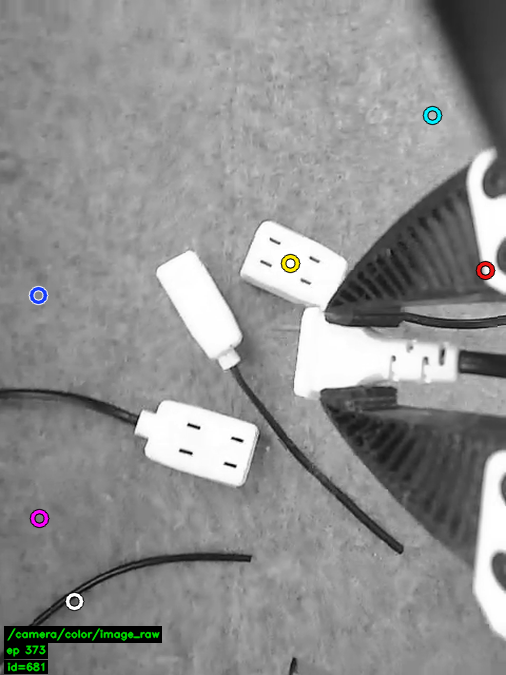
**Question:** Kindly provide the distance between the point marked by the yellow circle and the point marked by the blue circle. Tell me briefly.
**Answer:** About 12.8cm, straight-line.

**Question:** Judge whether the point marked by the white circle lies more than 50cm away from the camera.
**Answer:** nope

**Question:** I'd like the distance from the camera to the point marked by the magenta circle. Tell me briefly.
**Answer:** Around 23.1cm.

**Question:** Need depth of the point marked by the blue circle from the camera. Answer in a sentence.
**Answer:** I'd estimate 24.0cm.

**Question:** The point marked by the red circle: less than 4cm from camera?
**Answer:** nope

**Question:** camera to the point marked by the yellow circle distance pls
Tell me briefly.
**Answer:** Roughly 23.5cm.

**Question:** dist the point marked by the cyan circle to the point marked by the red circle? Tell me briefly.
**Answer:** Around 23.3cm, point to point.

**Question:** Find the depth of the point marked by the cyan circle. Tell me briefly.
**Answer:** 27.1cm, roughly.

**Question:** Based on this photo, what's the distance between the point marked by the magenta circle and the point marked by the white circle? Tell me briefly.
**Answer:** Around 4.3cm, point to point.

